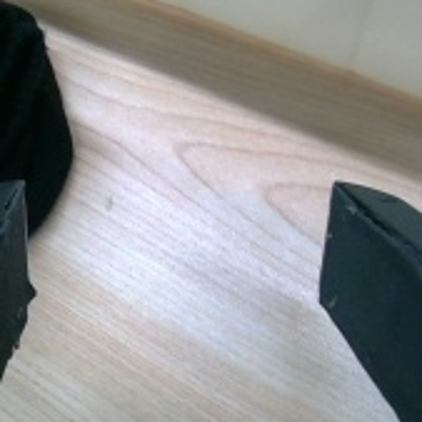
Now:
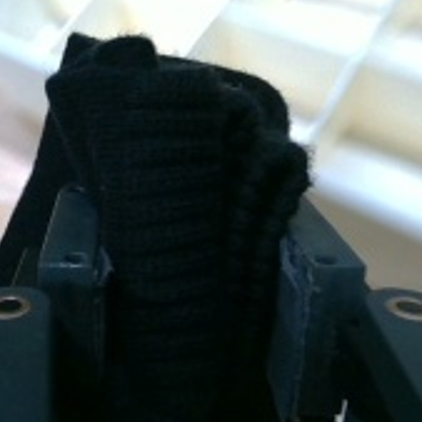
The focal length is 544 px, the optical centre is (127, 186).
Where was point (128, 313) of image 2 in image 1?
moved
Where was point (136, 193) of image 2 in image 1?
moved
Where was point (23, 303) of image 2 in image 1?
on the gripper
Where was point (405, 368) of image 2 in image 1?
on the gripper
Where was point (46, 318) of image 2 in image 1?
on the gripper
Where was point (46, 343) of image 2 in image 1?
on the gripper
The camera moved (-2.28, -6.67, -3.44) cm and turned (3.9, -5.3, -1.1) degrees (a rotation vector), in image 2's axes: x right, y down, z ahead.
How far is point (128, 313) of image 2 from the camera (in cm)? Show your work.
Same point in image 1: it moved, so can't triangulate
Estimated depth ≈ 7.8 cm
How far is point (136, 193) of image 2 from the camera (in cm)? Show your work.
Same point in image 1: it moved, so can't triangulate
Estimated depth ≈ 7.7 cm
